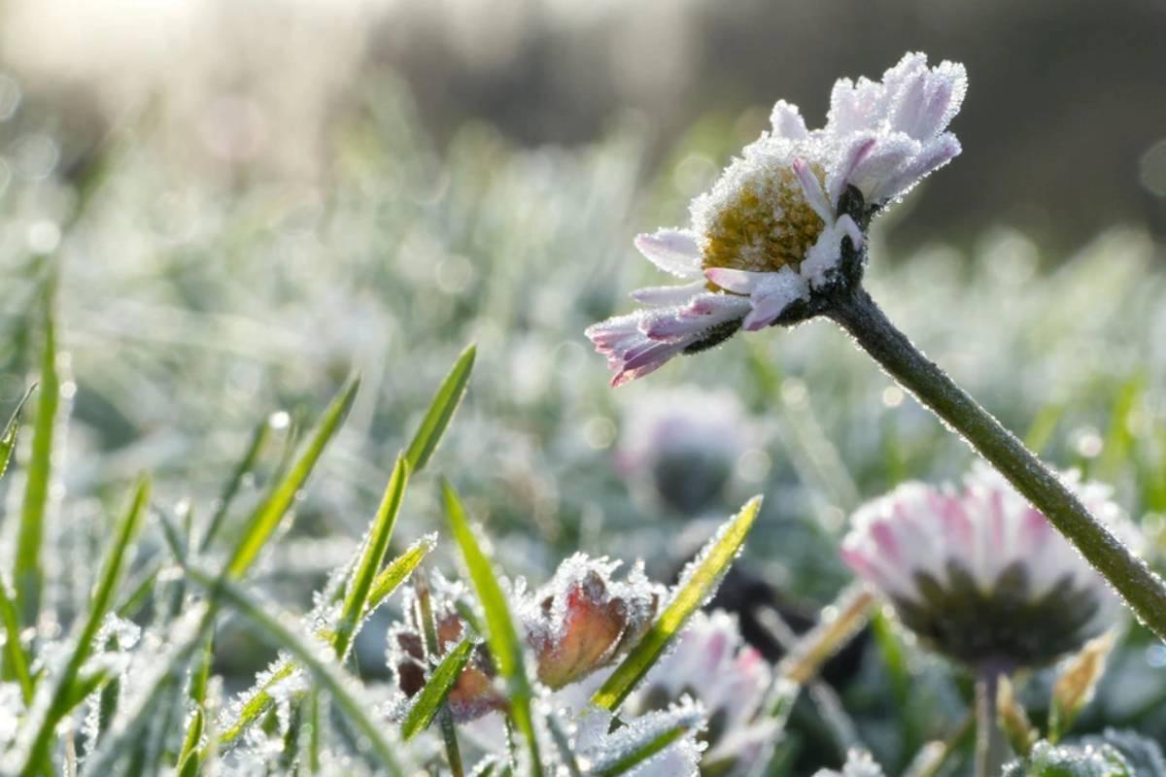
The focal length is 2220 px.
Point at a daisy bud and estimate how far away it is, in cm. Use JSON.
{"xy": [984, 570], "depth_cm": 14.6}
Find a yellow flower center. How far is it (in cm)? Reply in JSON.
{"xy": [763, 226], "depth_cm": 12.1}
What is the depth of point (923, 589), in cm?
14.6
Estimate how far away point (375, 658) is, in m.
0.180
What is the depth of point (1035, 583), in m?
0.143
